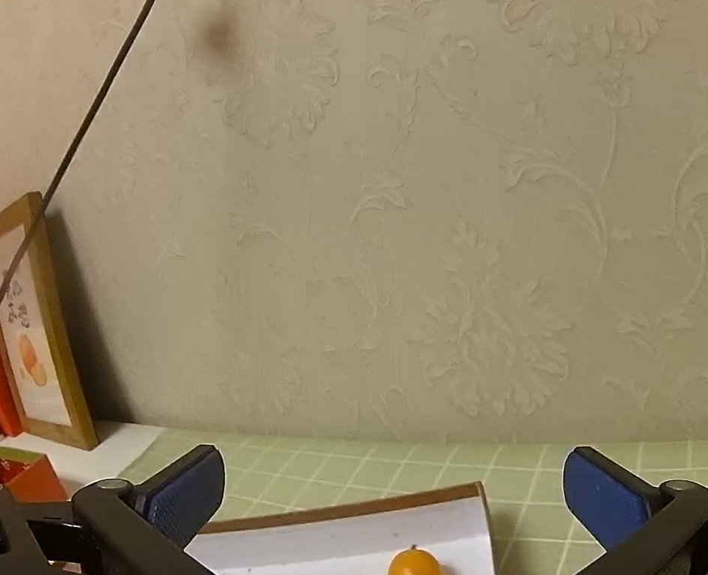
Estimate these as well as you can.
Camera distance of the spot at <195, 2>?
47.0 centimeters
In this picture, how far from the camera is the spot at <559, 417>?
43.1 centimeters
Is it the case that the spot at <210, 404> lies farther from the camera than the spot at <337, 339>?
yes
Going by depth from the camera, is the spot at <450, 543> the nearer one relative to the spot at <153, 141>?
yes
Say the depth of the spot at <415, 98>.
40.5 centimeters
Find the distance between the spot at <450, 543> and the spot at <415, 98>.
31.8 centimeters
